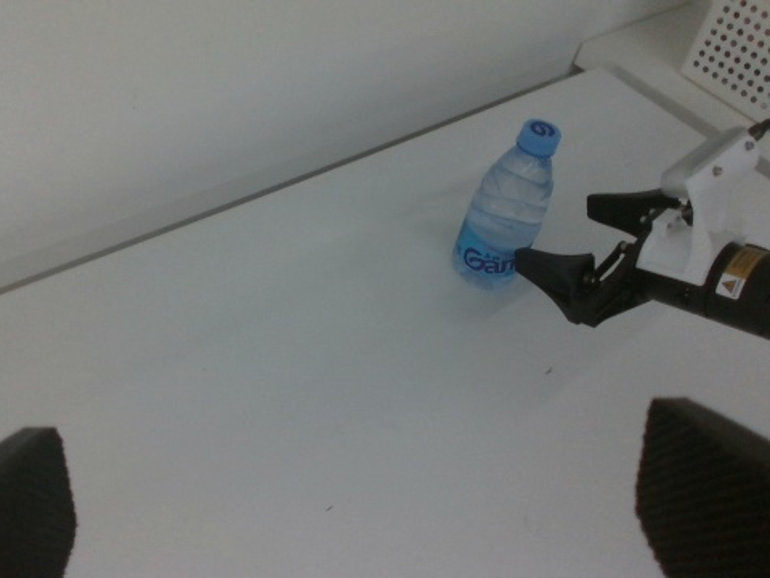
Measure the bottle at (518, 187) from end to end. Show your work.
True span: about 15.7 cm
Endpoints: (471, 283), (551, 123)
Span in the image = sqrt((551 - 471)^2 + (283 - 123)^2) = 179 px
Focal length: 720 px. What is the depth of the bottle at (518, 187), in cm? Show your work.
Depth = focal length * true span / span in the image = 720 * 15.7 / 179 = 63.2 cm
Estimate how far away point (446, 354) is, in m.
0.623
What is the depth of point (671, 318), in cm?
68.4
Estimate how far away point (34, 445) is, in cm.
10.7
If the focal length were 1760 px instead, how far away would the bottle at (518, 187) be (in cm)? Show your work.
Depth = focal length * true span / span in the image = 1760 * 15.7 / 179 = 154.4 cm
